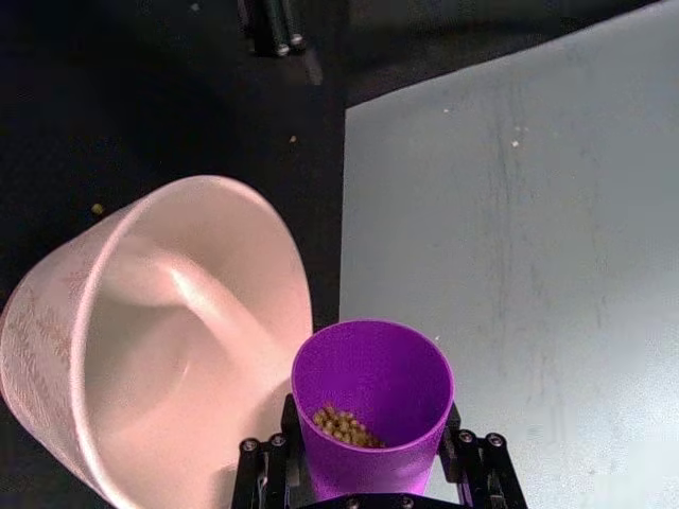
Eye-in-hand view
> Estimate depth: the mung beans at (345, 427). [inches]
The depth is 6.5 inches.
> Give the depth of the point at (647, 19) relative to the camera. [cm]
Around 66.5 centimetres.
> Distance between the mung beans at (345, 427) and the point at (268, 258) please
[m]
That's roughly 0.095 metres.
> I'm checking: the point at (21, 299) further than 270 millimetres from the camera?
no
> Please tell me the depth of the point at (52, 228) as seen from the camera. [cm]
Somewhere near 18.5 centimetres.
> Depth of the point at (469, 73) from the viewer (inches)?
Somewhere near 30.3 inches.
